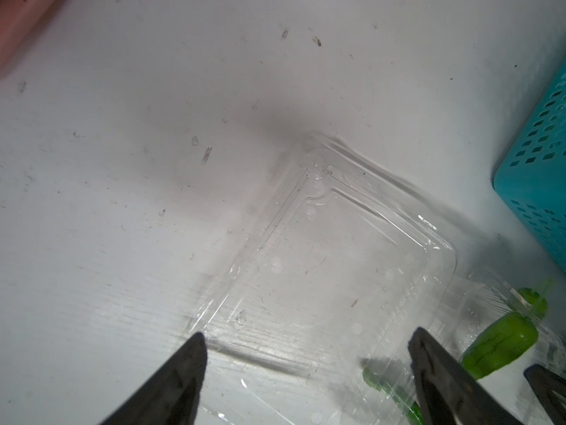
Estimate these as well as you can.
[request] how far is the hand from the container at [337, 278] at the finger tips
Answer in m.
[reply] 0.10 m.
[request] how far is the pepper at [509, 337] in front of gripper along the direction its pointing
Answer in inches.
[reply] 2 in.
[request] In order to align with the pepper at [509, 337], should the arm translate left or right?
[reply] Right.
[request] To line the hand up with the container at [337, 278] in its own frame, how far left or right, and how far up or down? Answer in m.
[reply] Right: 0.03 m, down: 0.05 m.
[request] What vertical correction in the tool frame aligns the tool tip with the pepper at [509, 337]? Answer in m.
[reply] Down: 0.07 m.
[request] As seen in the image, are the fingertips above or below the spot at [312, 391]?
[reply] Above.
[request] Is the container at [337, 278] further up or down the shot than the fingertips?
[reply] Up.
